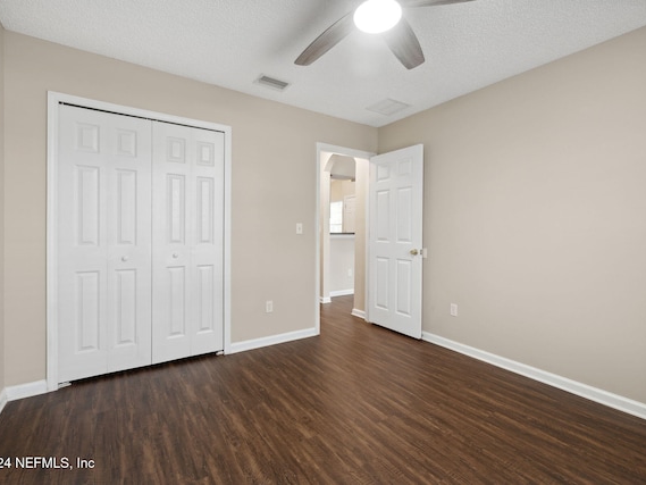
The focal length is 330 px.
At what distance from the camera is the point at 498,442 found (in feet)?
6.19

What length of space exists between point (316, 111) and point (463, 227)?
2.06 m

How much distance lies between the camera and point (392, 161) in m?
3.97

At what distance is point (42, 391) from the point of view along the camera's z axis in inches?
97.5

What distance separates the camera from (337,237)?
6041mm

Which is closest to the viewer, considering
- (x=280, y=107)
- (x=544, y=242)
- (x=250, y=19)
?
(x=250, y=19)

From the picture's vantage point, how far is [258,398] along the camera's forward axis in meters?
2.41

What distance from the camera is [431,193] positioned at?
144 inches

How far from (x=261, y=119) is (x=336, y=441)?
294 cm

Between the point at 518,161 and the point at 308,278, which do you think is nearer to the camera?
the point at 518,161

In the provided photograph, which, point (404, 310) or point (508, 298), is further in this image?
point (404, 310)

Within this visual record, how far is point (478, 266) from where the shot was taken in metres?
3.19

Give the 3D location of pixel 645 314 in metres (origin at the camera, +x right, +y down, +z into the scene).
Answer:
(2.14, 0.47, 2.16)

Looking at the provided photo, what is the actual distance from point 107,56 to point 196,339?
2470mm

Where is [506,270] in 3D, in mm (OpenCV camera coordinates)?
(1652, 255, 2954)

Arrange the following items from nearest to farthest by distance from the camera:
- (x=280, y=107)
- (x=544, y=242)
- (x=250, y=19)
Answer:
(x=250, y=19) → (x=544, y=242) → (x=280, y=107)

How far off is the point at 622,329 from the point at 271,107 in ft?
11.6

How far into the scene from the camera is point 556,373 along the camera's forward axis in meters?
2.59

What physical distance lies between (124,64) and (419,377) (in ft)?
11.6

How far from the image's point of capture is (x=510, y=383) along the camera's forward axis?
2638mm

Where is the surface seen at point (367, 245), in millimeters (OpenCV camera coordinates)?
(591, 45, 4418)

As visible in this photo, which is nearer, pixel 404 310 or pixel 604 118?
pixel 604 118

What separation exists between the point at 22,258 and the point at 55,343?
2.16ft
